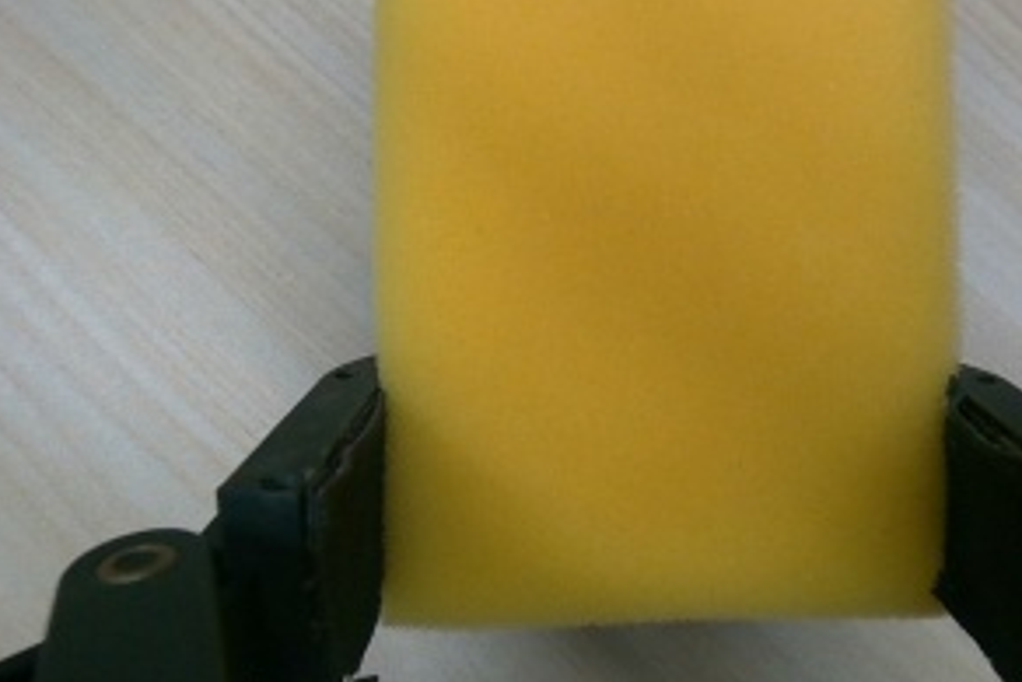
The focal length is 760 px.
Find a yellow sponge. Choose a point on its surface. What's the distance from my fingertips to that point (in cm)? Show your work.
Where the fingertips would meet: at (650, 400), depth ≈ 11.2 cm
Yellow sponge: at (666, 141), depth ≈ 8.8 cm
Ahead = object depth − fingertip depth = 8.8 − 11.2 = -2.4 cm
Right of the fingertips ≈ 0.0 cm
Down from the fingertips ≈ -3.1 cm
Distance = √(ahead² + right² + down²) = √((-2.4)² + 0.0² + (-3.1)²) = 3.9 cm
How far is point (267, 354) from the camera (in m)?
0.140
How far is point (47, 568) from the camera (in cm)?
13.5
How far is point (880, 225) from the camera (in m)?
0.087
